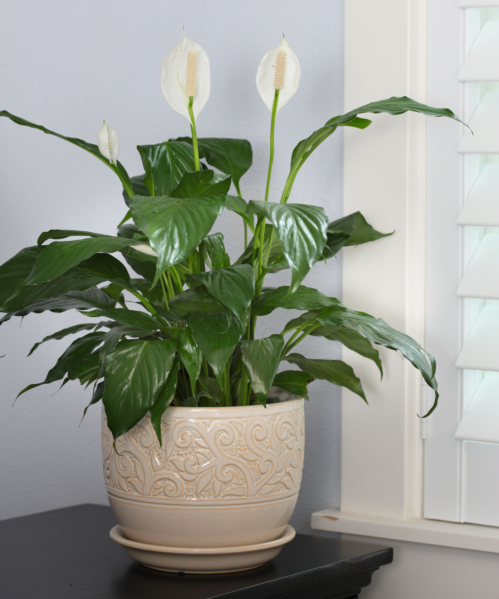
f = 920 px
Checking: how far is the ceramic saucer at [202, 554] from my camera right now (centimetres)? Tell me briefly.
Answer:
95.5 cm from the camera.
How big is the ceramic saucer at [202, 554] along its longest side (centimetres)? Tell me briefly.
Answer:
around 17.5 cm
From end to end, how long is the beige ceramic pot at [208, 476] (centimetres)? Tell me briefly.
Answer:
Probably 20.2 cm.
